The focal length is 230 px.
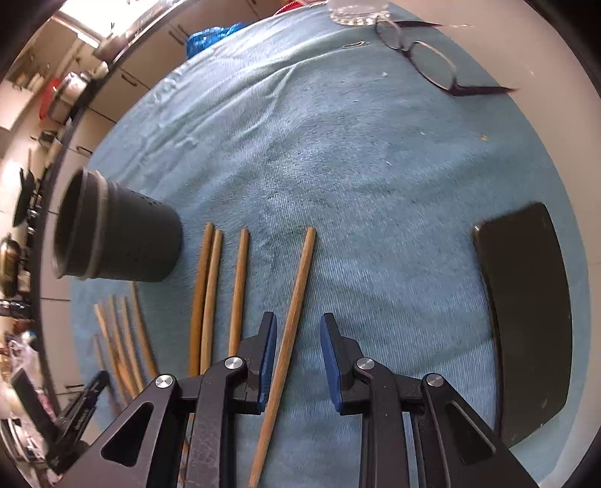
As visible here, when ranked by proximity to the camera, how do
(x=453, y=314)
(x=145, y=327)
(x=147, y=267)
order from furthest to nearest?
(x=145, y=327) → (x=147, y=267) → (x=453, y=314)

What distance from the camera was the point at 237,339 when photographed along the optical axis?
14.8 cm

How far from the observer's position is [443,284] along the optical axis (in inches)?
4.45

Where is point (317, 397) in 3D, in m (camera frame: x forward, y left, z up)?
(0.128, -0.013, -0.088)

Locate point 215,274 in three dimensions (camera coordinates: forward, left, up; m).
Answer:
(0.162, 0.059, -0.011)

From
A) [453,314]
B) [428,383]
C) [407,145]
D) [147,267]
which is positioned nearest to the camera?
[428,383]

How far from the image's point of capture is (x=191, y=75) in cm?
23.9

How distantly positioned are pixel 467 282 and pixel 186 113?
1.042 ft

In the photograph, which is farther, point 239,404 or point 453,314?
point 453,314

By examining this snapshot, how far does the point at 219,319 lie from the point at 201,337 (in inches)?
0.96

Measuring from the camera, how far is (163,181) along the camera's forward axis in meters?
0.206

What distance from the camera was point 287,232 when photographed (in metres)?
0.149

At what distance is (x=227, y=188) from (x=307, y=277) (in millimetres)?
97

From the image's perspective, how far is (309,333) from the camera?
13.6cm

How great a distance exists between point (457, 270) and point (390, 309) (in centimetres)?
4.7

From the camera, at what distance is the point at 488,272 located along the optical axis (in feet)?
0.319

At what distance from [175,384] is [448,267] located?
5.70 inches

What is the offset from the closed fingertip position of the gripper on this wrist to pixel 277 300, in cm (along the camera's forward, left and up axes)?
(1.6, 1.3, 1.1)

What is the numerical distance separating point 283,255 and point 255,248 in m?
0.022

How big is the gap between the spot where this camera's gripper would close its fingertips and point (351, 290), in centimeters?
3.6

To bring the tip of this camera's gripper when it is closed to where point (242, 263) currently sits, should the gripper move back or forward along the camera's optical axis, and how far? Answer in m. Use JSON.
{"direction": "forward", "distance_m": 0.026}

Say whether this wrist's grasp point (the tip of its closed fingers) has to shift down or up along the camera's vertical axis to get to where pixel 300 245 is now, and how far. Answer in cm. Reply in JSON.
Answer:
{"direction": "up", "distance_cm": 4.5}

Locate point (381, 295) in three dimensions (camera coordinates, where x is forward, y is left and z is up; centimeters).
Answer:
(12.5, -4.9, -2.1)

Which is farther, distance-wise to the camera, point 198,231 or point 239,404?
point 198,231

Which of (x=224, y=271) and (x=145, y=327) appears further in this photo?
(x=145, y=327)

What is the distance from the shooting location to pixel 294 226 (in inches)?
5.84

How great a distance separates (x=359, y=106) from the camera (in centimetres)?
14.4
